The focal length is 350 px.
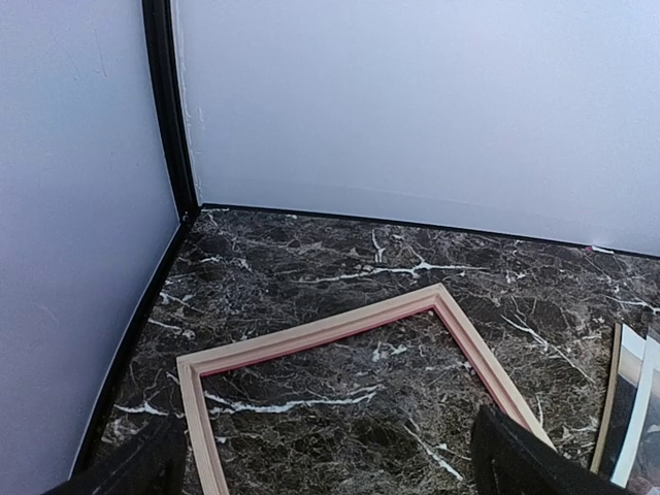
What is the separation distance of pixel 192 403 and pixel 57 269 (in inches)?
7.55

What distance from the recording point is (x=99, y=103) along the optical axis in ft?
1.03

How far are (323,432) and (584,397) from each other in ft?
1.09

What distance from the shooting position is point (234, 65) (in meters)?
0.43

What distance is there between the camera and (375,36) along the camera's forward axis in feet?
1.29

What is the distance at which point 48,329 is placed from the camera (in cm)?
27.1

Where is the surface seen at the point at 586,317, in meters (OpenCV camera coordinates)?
(0.405, 0.104, 0.429)

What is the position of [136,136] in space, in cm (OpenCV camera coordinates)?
(-24.3, -14.7, 40.7)

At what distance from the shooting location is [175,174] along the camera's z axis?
527 millimetres

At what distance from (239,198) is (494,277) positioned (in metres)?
0.43

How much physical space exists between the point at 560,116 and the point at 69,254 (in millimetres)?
668

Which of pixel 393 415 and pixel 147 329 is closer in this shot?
pixel 393 415

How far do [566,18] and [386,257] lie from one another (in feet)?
1.44

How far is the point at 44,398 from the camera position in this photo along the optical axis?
25.3 cm

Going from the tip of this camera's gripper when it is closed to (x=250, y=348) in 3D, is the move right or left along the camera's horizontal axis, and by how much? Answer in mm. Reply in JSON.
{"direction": "left", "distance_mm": 78}

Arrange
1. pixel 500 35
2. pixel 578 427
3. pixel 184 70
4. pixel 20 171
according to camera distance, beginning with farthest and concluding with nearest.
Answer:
pixel 184 70 → pixel 500 35 → pixel 578 427 → pixel 20 171

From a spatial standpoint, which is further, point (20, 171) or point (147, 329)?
point (147, 329)

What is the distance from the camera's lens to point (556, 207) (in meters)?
0.53

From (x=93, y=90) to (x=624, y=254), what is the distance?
0.93 meters

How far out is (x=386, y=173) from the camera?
52.8cm

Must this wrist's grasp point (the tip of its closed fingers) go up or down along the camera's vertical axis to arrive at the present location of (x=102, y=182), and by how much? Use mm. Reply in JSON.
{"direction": "up", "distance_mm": 131}

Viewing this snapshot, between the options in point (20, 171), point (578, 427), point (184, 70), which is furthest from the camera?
point (184, 70)

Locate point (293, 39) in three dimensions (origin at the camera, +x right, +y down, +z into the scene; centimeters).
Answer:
(-3.6, -27.1, 40.4)

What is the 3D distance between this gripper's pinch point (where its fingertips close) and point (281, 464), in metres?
0.25

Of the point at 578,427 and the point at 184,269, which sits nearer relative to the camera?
the point at 578,427

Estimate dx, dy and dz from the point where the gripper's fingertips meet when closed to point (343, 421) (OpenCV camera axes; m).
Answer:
(0.020, 0.119, 0.234)

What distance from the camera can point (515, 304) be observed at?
1.464 feet
